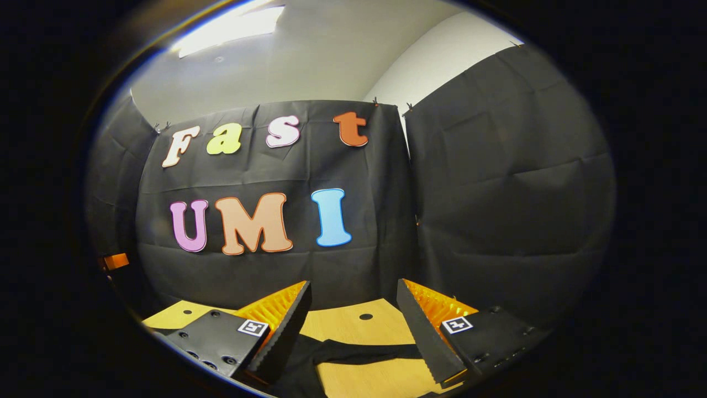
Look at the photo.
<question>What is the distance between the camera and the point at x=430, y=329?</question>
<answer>7.2 centimeters from the camera.</answer>
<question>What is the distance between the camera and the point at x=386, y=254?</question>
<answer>89.4 centimeters from the camera.</answer>
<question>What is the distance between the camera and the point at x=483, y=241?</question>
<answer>62.6 centimeters from the camera.</answer>
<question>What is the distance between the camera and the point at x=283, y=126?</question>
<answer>85.2 centimeters from the camera.</answer>
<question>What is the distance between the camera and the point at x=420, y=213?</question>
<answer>100.2 centimeters from the camera.</answer>
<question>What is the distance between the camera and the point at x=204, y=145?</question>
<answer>73.5 centimeters from the camera.</answer>
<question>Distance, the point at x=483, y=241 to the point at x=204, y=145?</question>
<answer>The distance is about 155.4 centimeters.</answer>
